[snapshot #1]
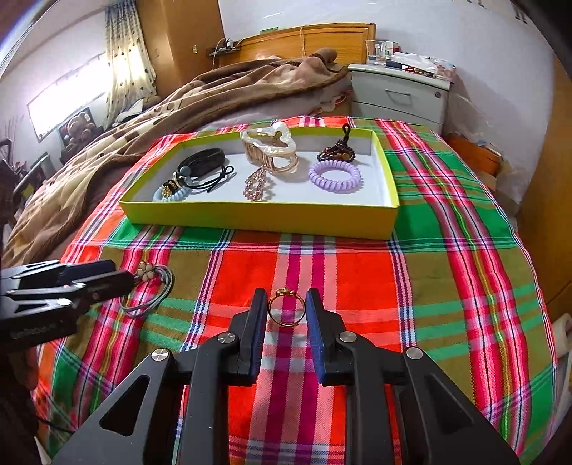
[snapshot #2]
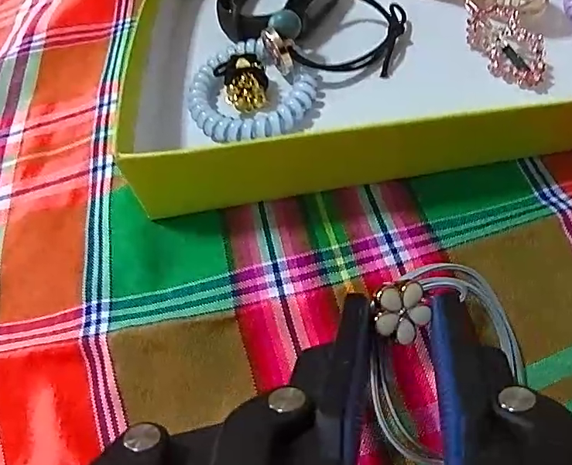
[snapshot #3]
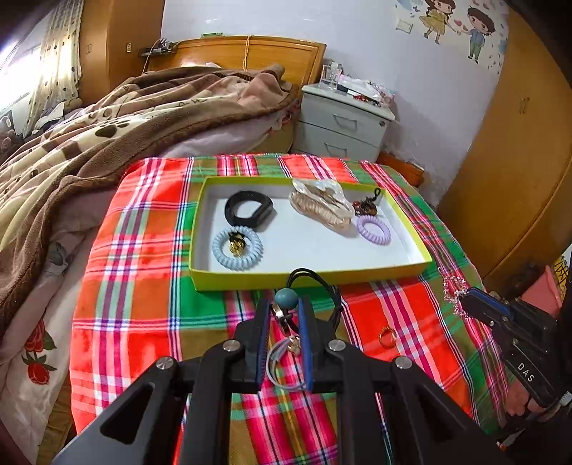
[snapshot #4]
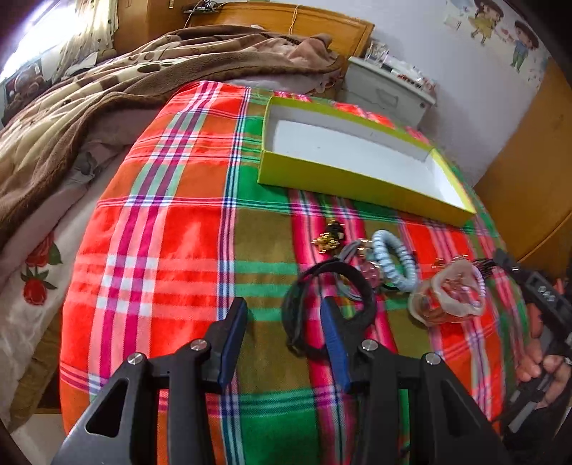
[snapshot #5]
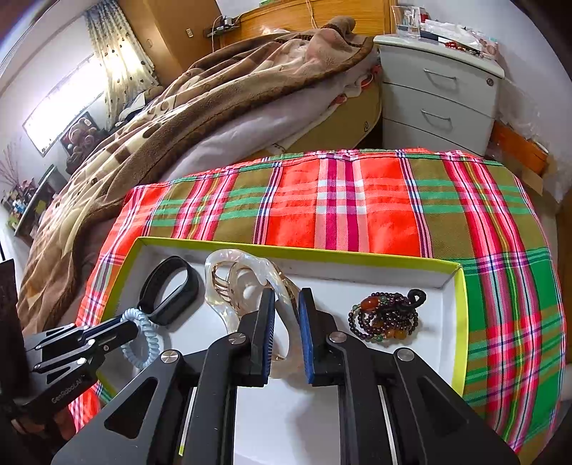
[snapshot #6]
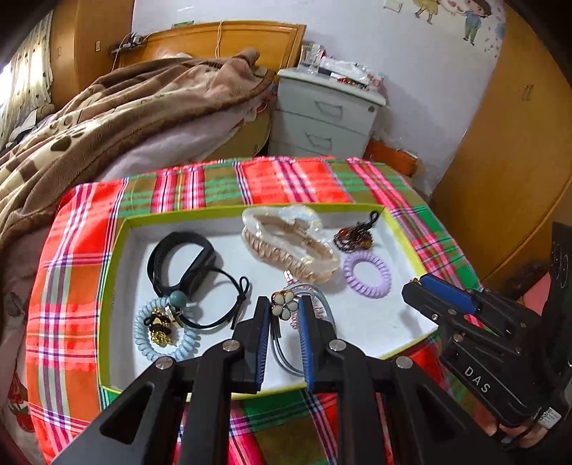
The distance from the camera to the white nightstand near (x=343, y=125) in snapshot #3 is 0.81 metres.
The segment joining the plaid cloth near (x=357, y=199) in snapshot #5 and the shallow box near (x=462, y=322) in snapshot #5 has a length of 0.13 metres.
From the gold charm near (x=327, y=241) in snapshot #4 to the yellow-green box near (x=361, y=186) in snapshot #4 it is 0.07 metres.
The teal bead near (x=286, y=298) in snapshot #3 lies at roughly 0.12 metres from the camera.
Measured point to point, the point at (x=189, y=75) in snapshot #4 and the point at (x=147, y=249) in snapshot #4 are 0.45 metres apart.
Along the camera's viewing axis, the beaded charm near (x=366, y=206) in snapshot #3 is 0.31 metres out.
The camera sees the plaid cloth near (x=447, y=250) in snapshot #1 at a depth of 0.14 metres.
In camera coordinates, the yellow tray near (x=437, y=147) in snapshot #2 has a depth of 0.15 metres.
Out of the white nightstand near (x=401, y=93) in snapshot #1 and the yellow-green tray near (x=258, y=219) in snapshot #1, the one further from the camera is the white nightstand.
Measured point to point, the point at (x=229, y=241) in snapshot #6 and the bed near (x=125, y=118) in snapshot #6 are 0.42 metres apart.
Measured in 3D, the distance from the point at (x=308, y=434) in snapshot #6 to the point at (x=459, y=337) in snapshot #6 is 0.12 metres.
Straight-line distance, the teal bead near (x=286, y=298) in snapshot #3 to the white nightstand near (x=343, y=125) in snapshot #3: 0.91 metres.
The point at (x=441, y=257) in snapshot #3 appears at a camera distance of 0.29 metres.
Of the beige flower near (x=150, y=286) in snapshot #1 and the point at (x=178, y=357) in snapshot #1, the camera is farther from the beige flower near (x=150, y=286) in snapshot #1.
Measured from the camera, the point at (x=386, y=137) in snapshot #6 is 0.92 metres away.
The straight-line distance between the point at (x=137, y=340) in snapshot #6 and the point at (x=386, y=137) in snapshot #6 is 1.19 metres.
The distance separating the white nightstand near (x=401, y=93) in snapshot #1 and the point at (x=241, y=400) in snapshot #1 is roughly 0.92 metres.
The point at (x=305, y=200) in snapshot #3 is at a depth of 0.28 metres.
